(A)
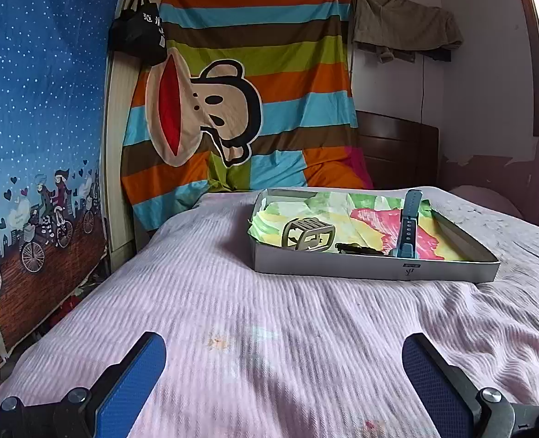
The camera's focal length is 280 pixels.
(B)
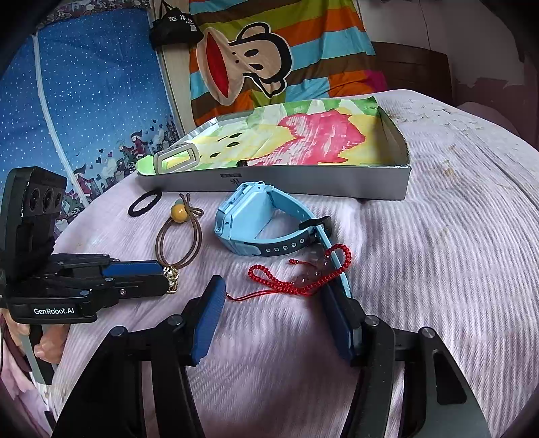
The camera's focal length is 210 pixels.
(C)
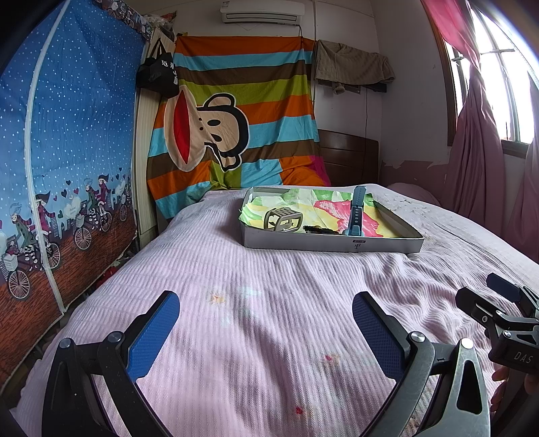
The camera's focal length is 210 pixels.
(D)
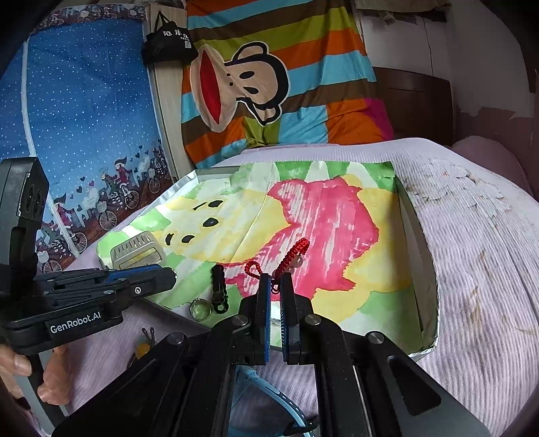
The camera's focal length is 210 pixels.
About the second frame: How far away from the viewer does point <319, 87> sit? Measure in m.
1.01
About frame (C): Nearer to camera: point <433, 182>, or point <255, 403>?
point <255, 403>
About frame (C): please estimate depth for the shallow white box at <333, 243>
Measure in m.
0.31
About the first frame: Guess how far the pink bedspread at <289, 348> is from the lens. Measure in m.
0.18
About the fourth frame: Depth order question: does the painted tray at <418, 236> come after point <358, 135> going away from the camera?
No
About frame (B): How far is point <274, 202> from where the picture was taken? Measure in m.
0.16
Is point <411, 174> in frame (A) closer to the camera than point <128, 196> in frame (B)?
No
